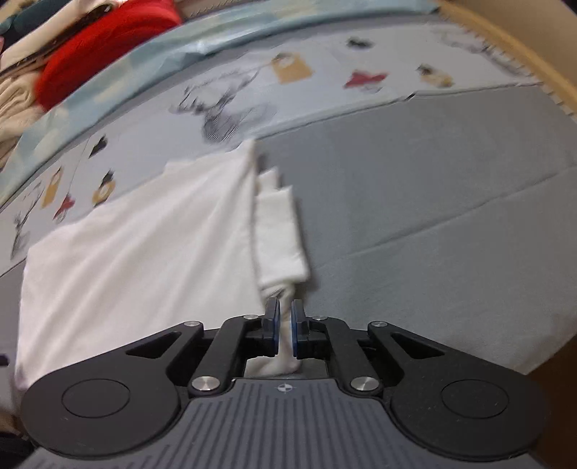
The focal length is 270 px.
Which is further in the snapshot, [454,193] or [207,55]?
[207,55]

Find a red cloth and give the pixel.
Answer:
[105, 40]

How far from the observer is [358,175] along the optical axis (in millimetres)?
289

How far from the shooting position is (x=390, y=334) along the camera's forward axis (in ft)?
0.267

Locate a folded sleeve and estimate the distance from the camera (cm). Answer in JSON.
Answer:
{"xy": [280, 231], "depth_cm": 25.7}

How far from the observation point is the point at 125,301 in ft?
0.844

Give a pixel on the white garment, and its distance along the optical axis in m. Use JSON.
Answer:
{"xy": [137, 253], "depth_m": 0.280}

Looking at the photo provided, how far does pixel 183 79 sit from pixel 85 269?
474 mm

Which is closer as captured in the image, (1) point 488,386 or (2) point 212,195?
(1) point 488,386

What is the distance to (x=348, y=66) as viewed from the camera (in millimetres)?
398

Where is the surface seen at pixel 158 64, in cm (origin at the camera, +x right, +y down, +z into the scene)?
(-34.0, -47.0, 54.7)

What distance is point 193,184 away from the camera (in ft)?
1.023

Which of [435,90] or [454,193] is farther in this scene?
[435,90]

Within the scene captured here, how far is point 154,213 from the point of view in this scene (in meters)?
0.303

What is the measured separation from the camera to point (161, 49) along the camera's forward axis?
0.580 metres

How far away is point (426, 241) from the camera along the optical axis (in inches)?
9.43

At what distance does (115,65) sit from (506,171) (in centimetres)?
98.0

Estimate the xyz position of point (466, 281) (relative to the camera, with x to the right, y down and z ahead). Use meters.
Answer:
(0.169, 0.037, 0.213)

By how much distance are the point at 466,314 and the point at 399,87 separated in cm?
34.2

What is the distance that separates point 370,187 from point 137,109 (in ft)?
1.796
